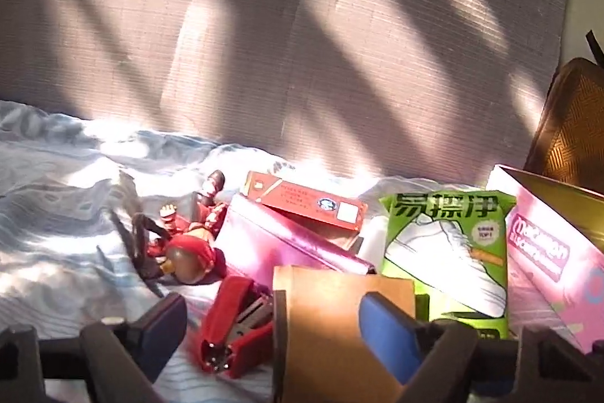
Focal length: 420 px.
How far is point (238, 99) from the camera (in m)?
0.461
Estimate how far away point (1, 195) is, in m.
0.279
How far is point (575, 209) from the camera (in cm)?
50.6
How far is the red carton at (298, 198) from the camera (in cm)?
29.1
